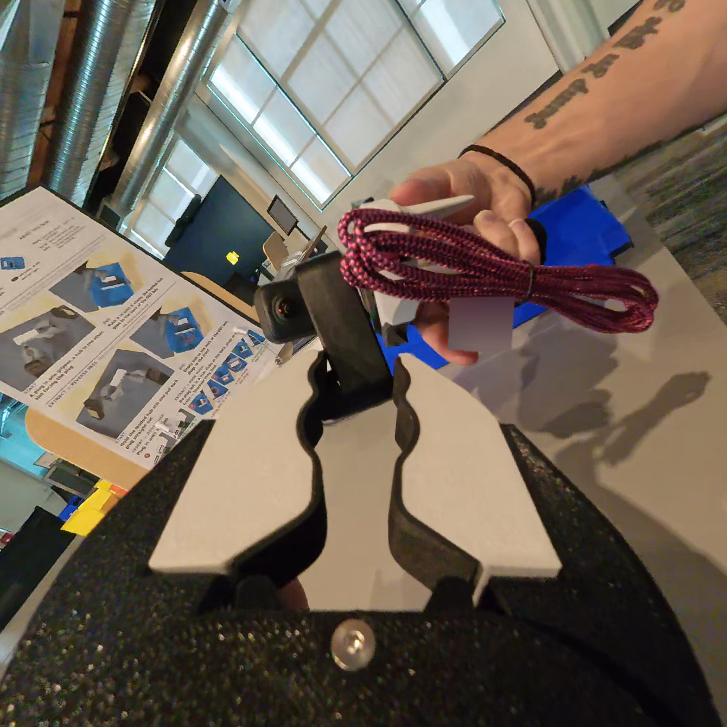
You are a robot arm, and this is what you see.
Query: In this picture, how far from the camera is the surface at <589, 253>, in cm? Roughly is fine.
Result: 36
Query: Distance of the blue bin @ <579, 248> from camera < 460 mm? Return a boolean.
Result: true
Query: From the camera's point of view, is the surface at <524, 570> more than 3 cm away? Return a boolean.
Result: true
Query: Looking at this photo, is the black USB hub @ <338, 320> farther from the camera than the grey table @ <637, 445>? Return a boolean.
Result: false
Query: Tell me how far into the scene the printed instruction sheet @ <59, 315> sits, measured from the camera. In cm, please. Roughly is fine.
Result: 51
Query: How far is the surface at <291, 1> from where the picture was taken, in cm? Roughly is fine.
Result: 431
